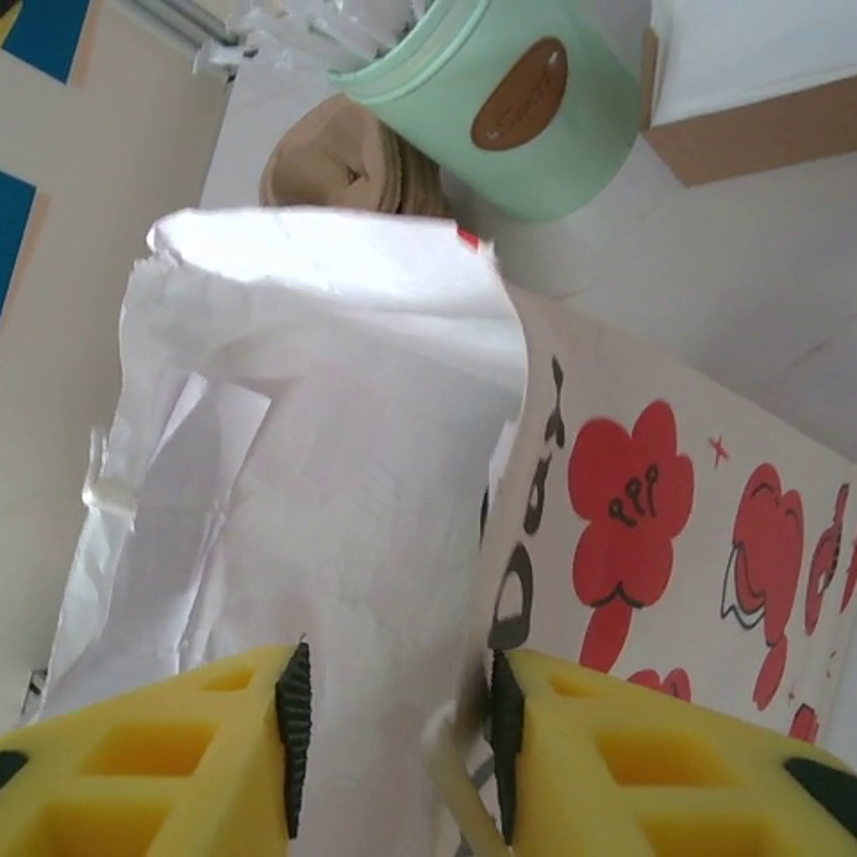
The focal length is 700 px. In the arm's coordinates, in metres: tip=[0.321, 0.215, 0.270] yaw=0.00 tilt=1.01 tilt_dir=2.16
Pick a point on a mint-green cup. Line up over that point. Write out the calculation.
Mint-green cup: at (507, 90)
Spot straight below the gripper: (826, 662)
Error right in the image: about -0.069 m
Error up in the image: about 0.253 m
Image right, in the arm's axes = (cos(yaw), sin(yaw)) = (cos(0.00), sin(0.00)) = (1.000, 0.000)
Image up, in the arm's axes = (-sin(yaw), cos(yaw)) = (0.000, 1.000)
Move = error right * image right + error up * image up = -0.069 * (1.000, 0.000) + 0.253 * (0.000, 1.000) = (-0.069, 0.253) m
Goal = tip + move = (0.321, 0.215) + (-0.069, 0.253) = (0.252, 0.468) m
Length of the move = sqrt((-0.069)^2 + 0.253^2) = 0.262 m
Already lined up (within 0.02 m)? 0.262 >= 0.02, so no
